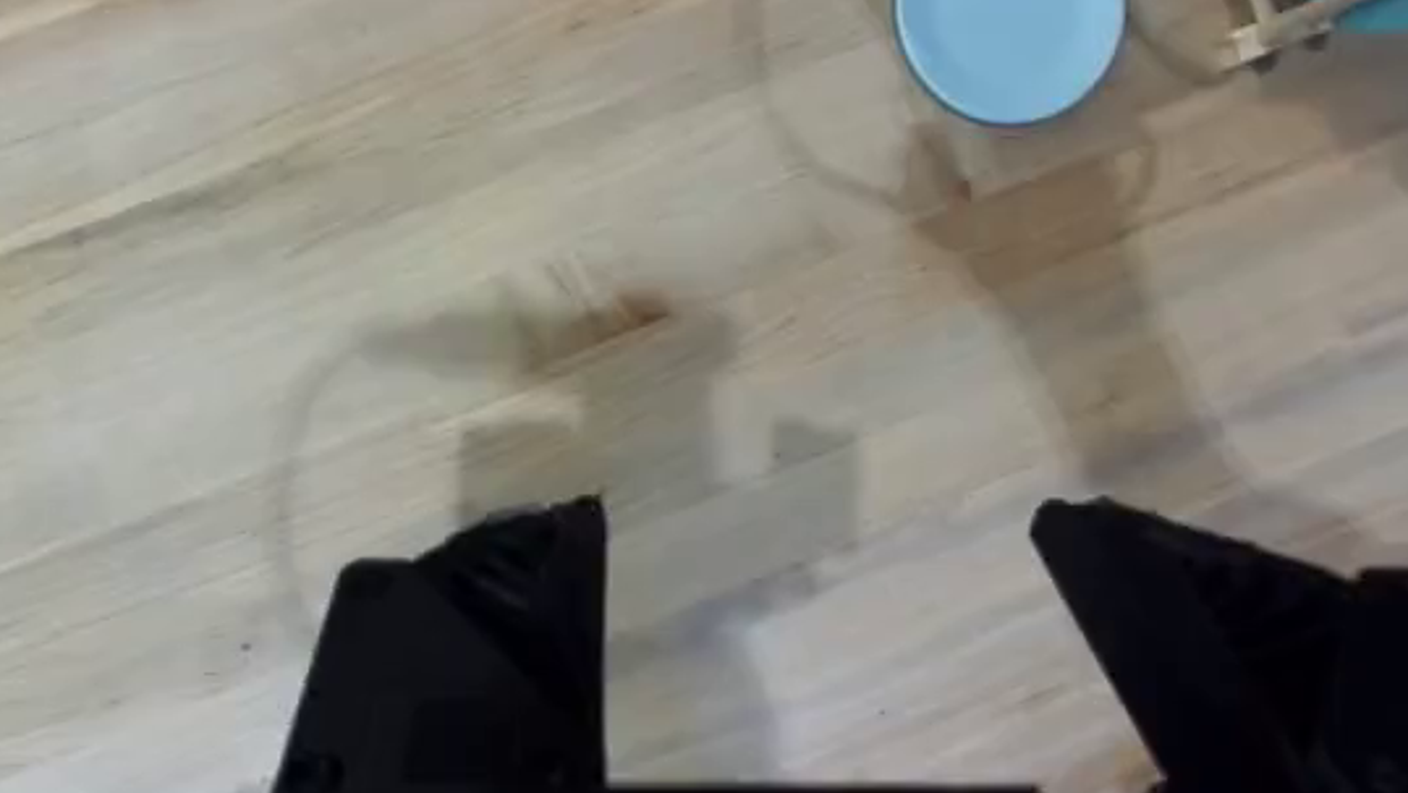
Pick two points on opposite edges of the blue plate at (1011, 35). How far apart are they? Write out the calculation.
True size: about 10.7 cm
Edges: (904, 48), (1116, 48)
Apparent size = 1116 - 904 = 212 px
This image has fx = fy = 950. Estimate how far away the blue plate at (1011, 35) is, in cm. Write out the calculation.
Distance = focal length * true size / apparent size = 950 * 10.7 / 212 = 47.9 cm
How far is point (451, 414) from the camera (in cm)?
46.4
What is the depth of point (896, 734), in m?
0.48
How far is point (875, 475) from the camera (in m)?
0.48
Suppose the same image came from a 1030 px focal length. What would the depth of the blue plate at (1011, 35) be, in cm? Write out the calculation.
Distance = focal length * true size / apparent size = 1030 * 10.7 / 212 = 52.0 cm
